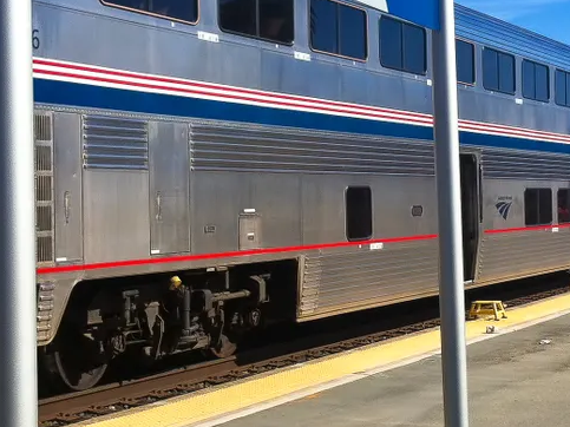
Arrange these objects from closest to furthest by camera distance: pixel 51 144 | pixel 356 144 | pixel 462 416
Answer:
1. pixel 462 416
2. pixel 51 144
3. pixel 356 144

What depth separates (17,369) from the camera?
2117 millimetres

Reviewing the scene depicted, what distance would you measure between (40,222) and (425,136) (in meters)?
6.66

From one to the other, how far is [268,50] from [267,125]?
0.72 meters

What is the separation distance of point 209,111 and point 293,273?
229cm

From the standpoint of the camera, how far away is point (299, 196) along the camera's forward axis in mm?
11538

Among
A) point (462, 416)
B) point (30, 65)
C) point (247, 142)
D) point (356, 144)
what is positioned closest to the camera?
point (30, 65)

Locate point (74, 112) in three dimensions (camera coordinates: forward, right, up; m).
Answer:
(8.78, -1.54, 0.75)

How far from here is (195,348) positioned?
10807 mm

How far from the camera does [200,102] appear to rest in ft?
32.9

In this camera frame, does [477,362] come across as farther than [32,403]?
Yes

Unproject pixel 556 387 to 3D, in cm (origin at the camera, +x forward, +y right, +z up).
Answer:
(978, 230, -148)

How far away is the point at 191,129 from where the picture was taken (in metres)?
9.97

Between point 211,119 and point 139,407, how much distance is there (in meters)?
2.52

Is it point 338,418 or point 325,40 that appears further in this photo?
point 325,40

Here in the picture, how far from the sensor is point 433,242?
47.3ft

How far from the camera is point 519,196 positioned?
16939 millimetres

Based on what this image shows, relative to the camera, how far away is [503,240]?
1627cm

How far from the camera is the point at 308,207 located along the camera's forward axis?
1170 centimetres

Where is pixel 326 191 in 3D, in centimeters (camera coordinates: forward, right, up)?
(1200, 43, 23)

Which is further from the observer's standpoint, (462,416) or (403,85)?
(403,85)

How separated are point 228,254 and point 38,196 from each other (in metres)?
2.46

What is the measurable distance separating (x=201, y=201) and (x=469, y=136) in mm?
6170
